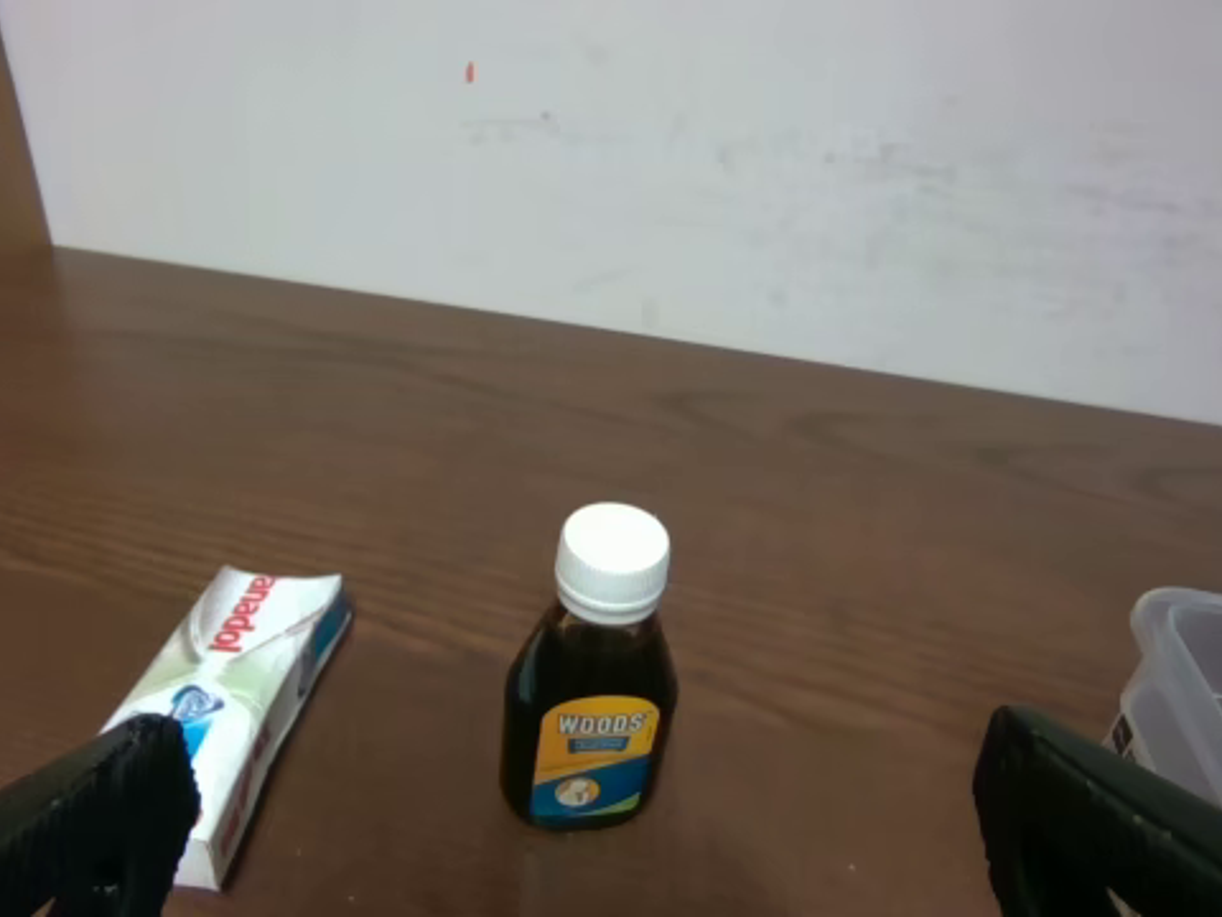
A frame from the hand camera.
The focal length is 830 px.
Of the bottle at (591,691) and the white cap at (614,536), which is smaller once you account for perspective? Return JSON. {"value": "white cap"}
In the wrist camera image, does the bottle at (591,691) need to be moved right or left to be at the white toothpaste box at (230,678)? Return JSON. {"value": "left"}
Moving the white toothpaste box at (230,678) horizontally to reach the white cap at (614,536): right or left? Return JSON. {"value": "right"}
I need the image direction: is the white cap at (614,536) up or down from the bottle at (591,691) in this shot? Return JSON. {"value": "up"}
